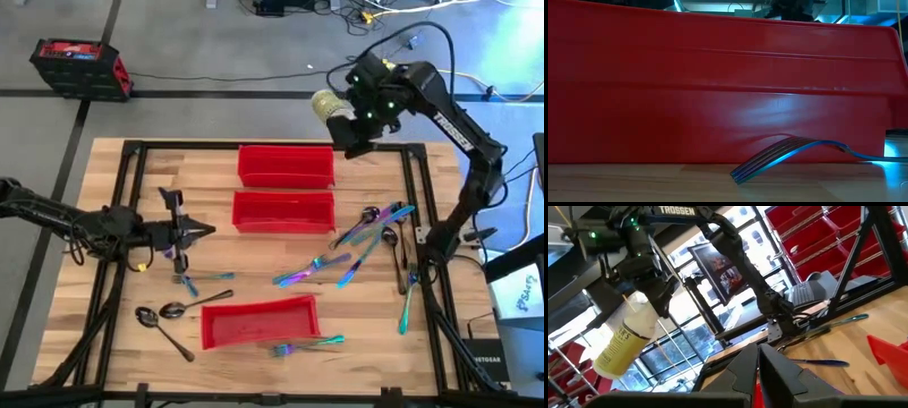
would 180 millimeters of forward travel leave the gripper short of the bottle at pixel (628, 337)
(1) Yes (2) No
(1) Yes
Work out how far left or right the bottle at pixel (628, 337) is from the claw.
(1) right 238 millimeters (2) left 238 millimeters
(2) left 238 millimeters
